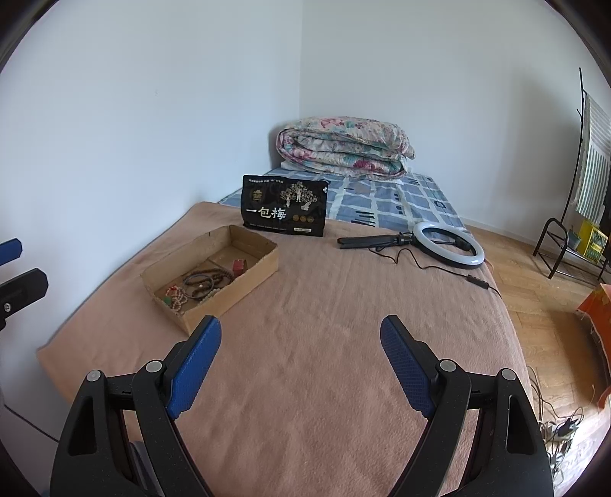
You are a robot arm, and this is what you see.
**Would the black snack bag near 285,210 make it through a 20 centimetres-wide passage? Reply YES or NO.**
YES

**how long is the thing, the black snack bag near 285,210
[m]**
0.236 metres

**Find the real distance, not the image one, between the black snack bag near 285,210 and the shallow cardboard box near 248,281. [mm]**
259 millimetres

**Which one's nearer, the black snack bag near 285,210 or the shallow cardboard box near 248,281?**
the shallow cardboard box

